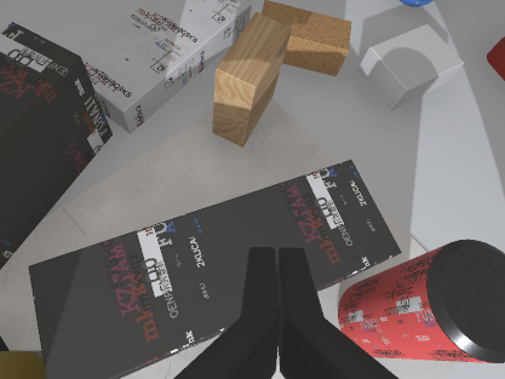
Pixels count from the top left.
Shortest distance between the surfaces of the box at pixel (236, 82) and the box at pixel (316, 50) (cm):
3.6
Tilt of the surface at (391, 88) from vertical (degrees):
0
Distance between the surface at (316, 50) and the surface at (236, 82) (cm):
13.2
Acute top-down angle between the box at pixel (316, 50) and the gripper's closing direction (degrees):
10
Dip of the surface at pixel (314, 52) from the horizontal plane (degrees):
90
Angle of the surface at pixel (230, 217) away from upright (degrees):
90
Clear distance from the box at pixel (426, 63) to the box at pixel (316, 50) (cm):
2.1
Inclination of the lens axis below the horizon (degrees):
67
